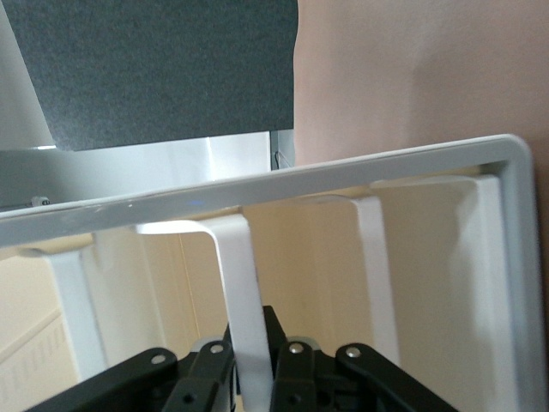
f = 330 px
viewer distance to pixel <149, 239>: 19.9 cm.
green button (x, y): No green button in view.
pixel <523, 197> distance to camera: 16.5 cm.
nearest to cam (the white handle bar seen at <240, 292>|pixel <159, 275>): The white handle bar seen at <240, 292>.
